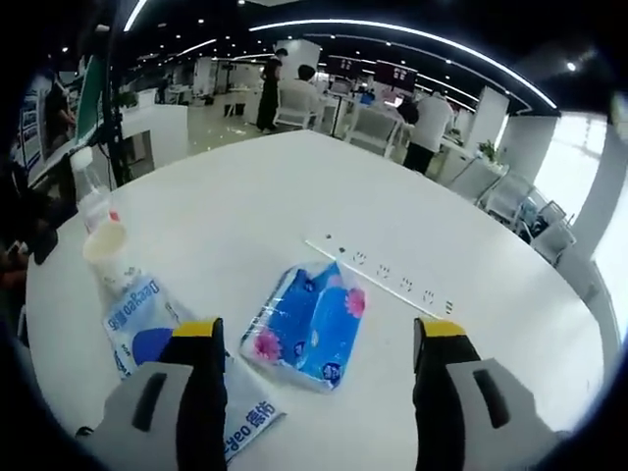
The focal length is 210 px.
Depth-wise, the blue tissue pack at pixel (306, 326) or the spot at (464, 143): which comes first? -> the blue tissue pack at pixel (306, 326)
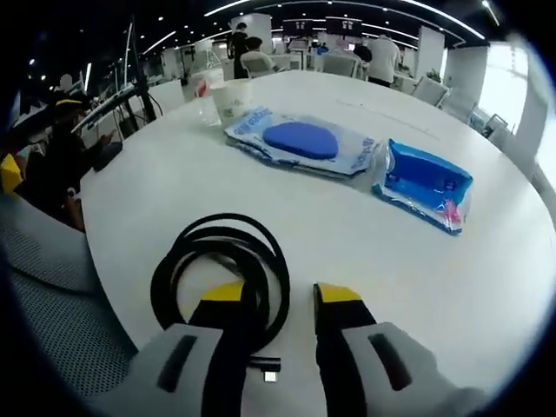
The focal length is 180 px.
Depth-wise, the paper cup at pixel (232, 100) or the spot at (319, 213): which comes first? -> the spot at (319, 213)
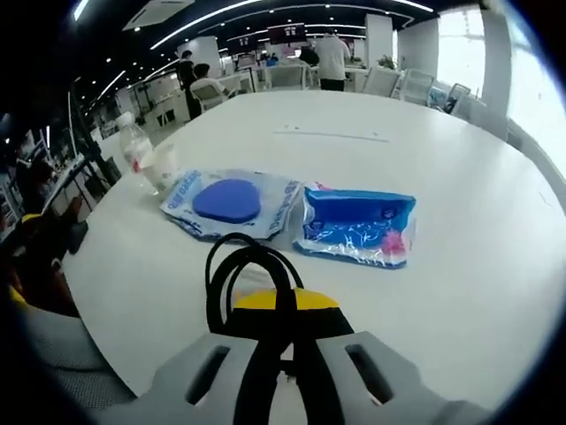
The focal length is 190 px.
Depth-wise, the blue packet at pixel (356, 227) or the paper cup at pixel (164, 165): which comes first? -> the blue packet
